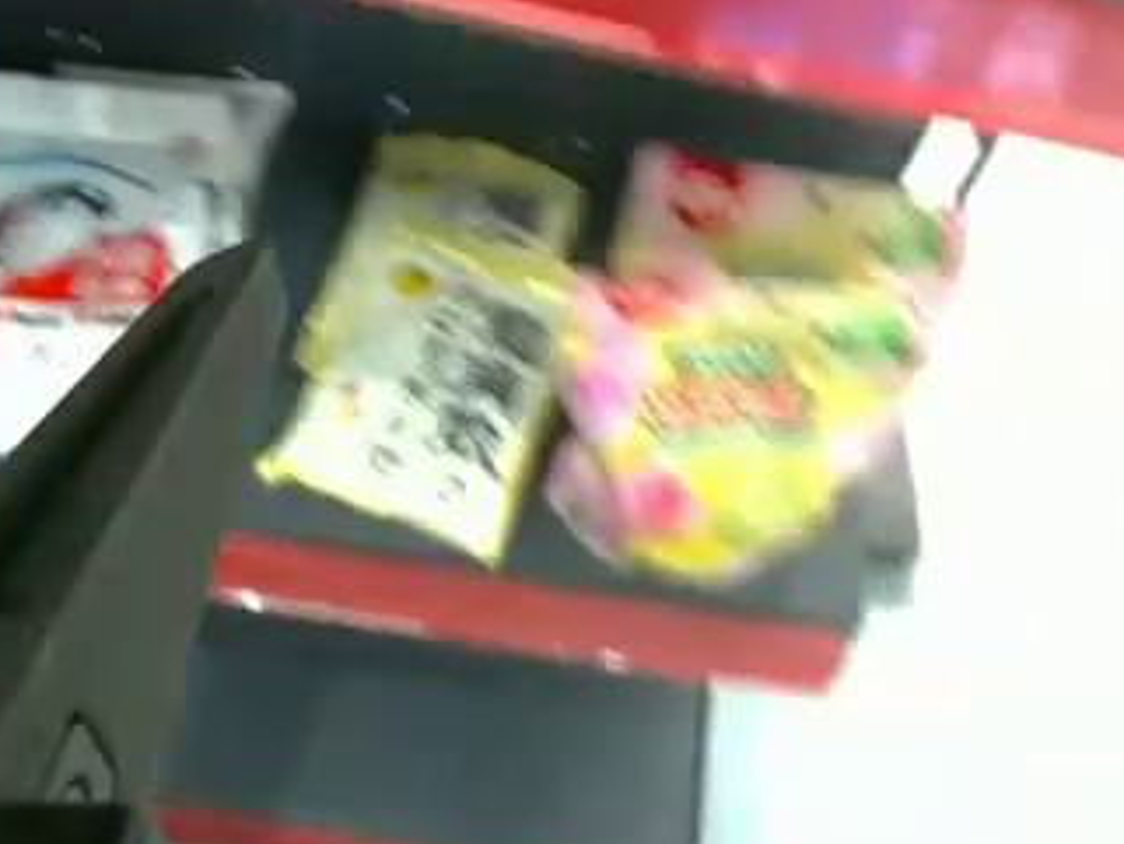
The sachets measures 142mm across.
